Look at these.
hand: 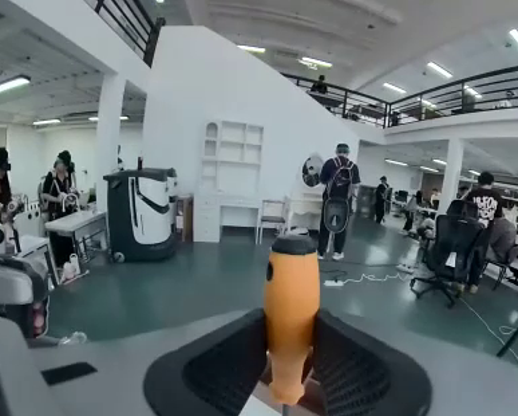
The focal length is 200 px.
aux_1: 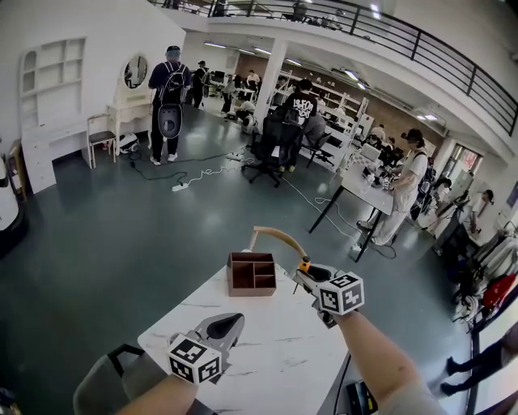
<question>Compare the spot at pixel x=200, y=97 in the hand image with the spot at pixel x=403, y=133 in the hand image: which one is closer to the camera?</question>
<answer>The spot at pixel x=200, y=97 in the hand image</answer>
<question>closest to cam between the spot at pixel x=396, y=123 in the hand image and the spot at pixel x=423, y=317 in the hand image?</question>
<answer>The spot at pixel x=423, y=317 in the hand image</answer>
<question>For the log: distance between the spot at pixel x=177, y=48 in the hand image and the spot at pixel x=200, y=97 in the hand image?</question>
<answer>About 1.02 metres</answer>
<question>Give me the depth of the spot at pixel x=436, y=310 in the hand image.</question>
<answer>About 1.45 metres</answer>
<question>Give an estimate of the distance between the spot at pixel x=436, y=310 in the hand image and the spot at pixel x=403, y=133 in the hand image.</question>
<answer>About 4.36 metres</answer>
